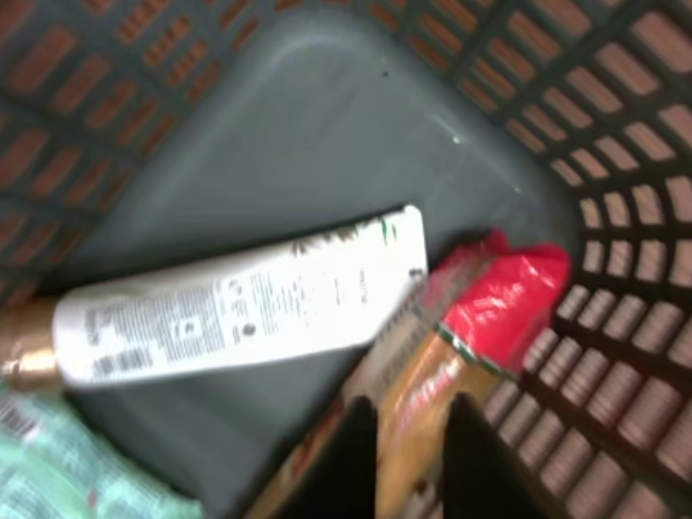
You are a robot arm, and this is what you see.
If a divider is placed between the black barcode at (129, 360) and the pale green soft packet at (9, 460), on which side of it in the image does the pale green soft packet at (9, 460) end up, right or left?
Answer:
Left.
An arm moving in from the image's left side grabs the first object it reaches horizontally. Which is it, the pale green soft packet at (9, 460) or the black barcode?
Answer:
The pale green soft packet.
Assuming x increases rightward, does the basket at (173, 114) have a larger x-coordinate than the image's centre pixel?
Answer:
No.
